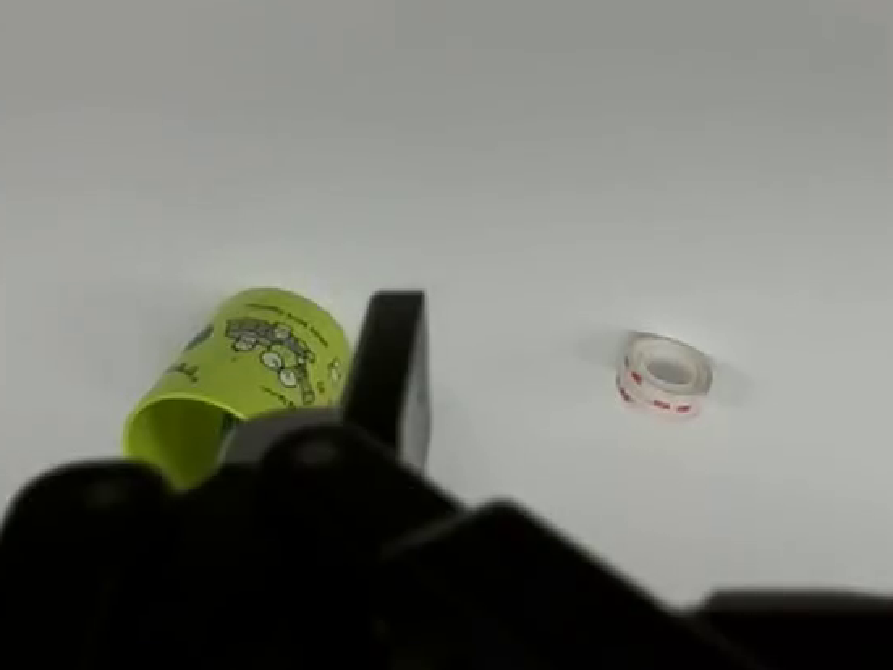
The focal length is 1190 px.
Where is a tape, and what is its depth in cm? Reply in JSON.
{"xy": [664, 371], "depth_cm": 59.3}
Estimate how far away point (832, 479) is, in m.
0.613
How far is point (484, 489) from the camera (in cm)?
66.8
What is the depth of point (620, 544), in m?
0.666
